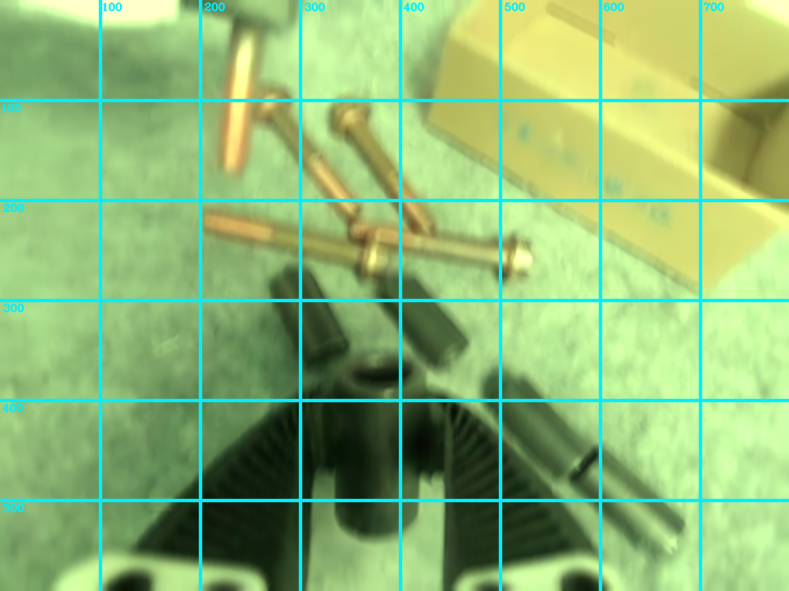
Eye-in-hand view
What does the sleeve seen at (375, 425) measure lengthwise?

I'd put the sleeve seen at (375, 425) at 0.040m.

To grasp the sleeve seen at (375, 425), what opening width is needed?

0.024m or so.

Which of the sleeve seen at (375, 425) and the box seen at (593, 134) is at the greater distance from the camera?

I think the box.

